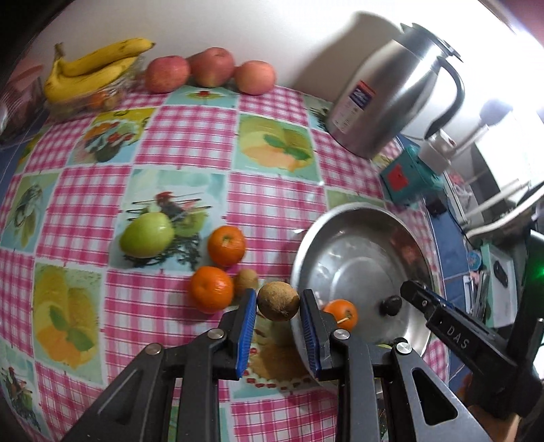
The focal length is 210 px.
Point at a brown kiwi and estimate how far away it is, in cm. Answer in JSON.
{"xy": [278, 301], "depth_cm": 11.5}
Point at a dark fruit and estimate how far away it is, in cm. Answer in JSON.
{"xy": [390, 304], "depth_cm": 22.4}
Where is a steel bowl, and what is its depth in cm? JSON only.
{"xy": [422, 269], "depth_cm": 25.3}
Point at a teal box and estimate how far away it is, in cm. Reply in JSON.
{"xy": [408, 180], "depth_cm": 27.6}
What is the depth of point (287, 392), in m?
0.17
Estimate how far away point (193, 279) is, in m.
0.16
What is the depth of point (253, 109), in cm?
28.9
